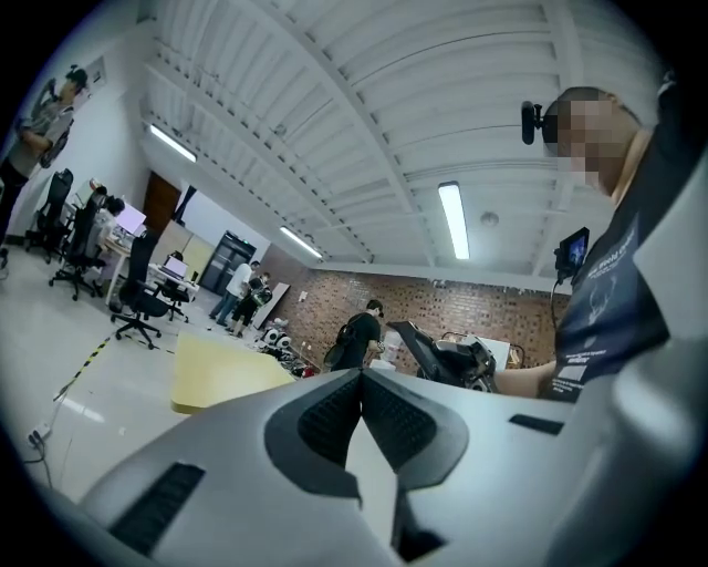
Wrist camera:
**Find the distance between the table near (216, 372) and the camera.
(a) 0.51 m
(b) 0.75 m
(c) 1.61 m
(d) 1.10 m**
a

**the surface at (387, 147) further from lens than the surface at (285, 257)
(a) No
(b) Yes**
a

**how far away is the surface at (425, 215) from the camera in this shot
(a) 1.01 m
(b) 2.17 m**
b

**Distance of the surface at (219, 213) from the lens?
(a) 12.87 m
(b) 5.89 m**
b

